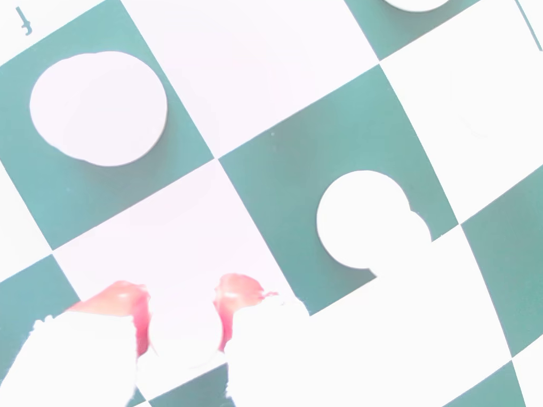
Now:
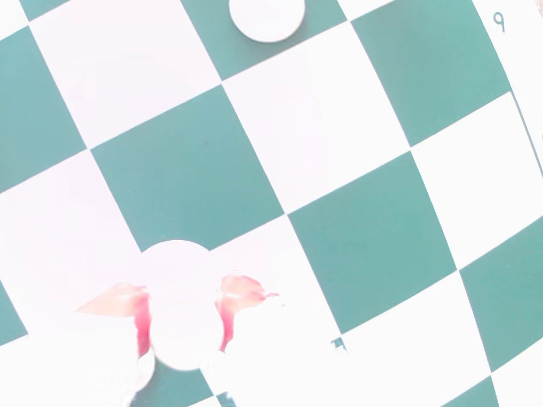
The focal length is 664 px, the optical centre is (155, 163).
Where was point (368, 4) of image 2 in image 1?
[482, 197]
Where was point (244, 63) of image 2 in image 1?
[333, 291]
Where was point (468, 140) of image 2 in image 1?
out of view
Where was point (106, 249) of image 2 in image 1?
out of view
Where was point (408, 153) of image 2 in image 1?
[507, 362]
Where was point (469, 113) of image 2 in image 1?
out of view
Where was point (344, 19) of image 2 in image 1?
[454, 221]
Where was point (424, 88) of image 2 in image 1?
[532, 288]
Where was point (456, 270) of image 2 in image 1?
out of view
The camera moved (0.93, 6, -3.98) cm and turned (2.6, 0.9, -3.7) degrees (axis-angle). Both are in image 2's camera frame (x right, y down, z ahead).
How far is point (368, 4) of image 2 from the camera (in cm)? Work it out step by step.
In image 1: (482, 197)
Lens distortion: too large to triangulate
Estimated depth ≈ 16.4 cm
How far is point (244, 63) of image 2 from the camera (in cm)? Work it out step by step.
In image 1: (333, 291)
Lens distortion: too large to triangulate
Estimated depth ≈ 16.7 cm
